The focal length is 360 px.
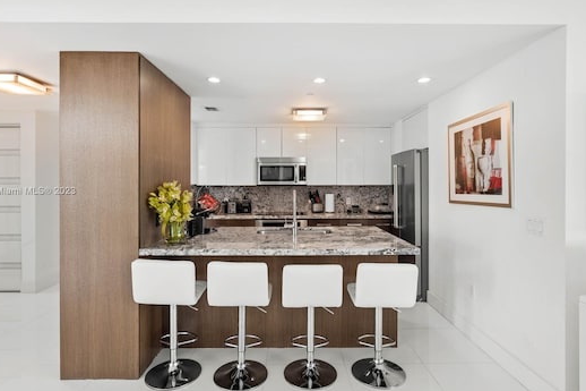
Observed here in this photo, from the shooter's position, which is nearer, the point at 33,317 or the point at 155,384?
the point at 155,384

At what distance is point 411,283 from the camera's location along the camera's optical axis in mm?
2501

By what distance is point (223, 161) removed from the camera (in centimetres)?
561

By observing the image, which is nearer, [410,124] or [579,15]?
[579,15]

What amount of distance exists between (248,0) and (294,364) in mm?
2579

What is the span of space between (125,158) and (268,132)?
125 inches

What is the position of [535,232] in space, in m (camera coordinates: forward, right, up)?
(2.43, 1.61, -0.25)

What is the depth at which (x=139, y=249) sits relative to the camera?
2682 millimetres

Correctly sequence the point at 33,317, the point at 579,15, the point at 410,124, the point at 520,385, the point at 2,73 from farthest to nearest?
the point at 410,124 > the point at 33,317 > the point at 2,73 > the point at 520,385 > the point at 579,15

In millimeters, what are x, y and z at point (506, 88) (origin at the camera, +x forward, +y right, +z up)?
(2734, 1603, 801)

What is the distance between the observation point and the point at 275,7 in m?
2.15

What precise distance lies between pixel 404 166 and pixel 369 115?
829 mm

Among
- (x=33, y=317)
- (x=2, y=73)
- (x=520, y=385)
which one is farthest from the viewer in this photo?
(x=33, y=317)

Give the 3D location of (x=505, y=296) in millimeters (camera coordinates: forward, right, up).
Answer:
(2802, 1624, -770)

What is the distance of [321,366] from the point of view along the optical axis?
282 cm

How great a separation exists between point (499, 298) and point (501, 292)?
2.4 inches

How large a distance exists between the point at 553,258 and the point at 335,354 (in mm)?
1773

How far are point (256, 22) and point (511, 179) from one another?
2099 millimetres

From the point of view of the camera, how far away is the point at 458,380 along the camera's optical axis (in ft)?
8.71

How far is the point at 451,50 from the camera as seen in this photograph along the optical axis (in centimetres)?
255

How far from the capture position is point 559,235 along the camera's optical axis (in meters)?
2.22

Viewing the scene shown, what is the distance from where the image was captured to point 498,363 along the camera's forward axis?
287 cm

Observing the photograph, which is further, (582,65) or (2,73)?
(2,73)
